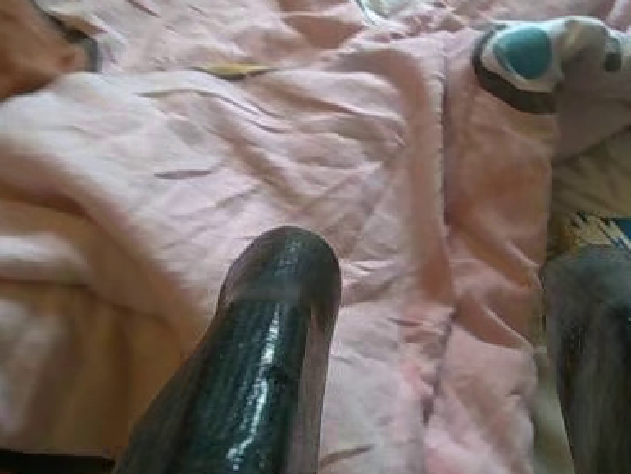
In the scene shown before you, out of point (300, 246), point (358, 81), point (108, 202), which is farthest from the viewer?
point (358, 81)

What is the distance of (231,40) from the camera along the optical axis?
40.8cm

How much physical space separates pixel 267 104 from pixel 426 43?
88 mm

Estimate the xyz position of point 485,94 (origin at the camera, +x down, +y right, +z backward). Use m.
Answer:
(-0.065, 0.077, -0.294)

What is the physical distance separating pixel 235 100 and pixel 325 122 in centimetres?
3.9

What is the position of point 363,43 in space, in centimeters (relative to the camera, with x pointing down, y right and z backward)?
(-10.9, 2.6, -37.0)

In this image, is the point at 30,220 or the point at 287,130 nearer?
the point at 30,220

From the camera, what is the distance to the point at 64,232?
8.54 inches

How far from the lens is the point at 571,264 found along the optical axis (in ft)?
0.309

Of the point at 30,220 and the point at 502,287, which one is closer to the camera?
the point at 30,220

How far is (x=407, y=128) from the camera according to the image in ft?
0.975

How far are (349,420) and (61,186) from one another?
11.9 centimetres

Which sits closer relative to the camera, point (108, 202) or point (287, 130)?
point (108, 202)

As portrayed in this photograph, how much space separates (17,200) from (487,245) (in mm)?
181

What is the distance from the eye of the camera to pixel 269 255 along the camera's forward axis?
9.9 centimetres

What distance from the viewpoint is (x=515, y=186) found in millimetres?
285

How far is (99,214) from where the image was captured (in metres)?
0.215

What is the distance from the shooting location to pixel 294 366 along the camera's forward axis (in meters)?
0.068

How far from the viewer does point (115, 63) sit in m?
0.390

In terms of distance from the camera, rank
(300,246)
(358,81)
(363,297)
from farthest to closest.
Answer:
(358,81) > (363,297) > (300,246)

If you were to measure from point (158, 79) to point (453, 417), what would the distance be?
0.182 meters

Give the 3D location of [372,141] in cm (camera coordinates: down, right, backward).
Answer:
(-4.2, 2.5, -29.2)
